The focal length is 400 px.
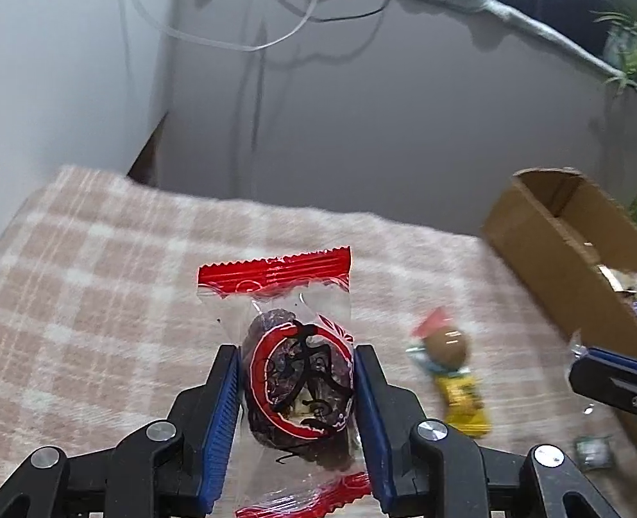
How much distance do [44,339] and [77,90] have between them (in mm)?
223

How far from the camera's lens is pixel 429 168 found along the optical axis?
2.340ft

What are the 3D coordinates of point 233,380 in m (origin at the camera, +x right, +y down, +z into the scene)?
(-0.022, 0.032, 0.099)

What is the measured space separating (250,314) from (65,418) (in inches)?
4.39

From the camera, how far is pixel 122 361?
169 millimetres

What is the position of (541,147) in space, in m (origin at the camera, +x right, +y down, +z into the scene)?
(0.452, -0.220, 0.681)

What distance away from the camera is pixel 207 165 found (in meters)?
0.694

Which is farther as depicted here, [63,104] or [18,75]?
[63,104]

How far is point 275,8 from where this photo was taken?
504 millimetres

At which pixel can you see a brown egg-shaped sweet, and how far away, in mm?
(447, 346), 210 mm

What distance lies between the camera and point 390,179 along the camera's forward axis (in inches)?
28.65

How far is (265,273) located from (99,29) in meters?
0.312

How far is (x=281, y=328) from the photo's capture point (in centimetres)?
10.2

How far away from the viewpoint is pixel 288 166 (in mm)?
702

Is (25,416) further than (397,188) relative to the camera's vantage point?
No

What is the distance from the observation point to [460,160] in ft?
2.308

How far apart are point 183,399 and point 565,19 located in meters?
0.844

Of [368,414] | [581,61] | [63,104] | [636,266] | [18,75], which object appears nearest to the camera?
[368,414]
